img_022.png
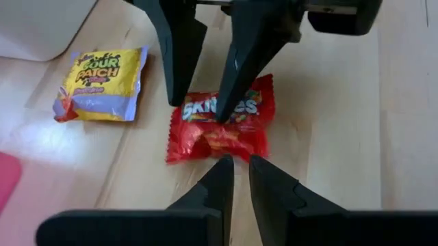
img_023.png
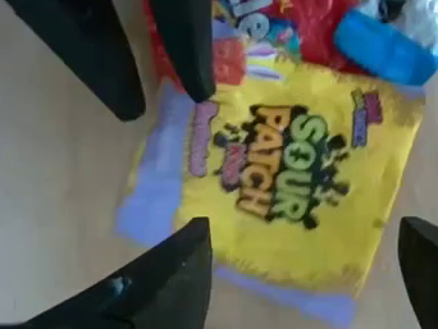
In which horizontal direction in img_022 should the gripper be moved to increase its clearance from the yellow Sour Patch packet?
right
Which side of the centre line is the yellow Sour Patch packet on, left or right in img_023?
right
